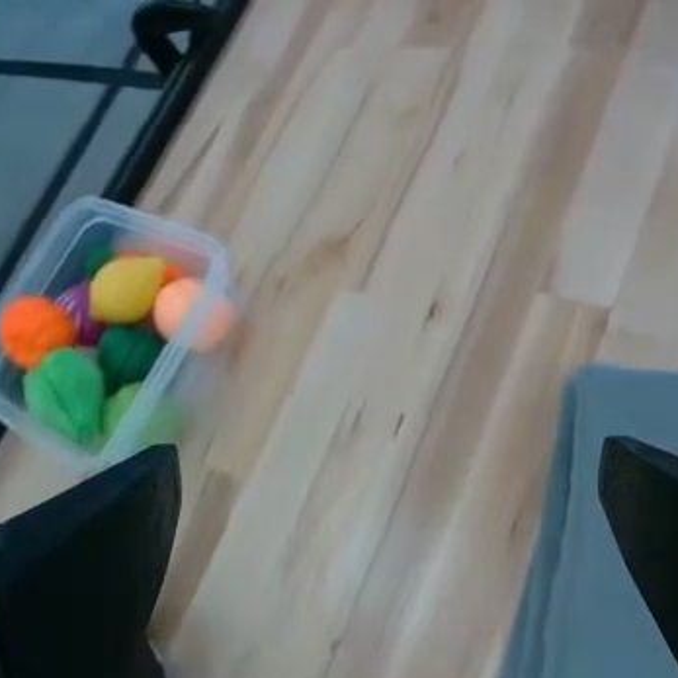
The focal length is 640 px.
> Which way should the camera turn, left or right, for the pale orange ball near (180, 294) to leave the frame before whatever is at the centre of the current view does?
right
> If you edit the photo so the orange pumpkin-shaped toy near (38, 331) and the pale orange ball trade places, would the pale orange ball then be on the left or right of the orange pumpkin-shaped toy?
left
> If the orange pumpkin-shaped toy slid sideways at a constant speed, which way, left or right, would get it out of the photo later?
right
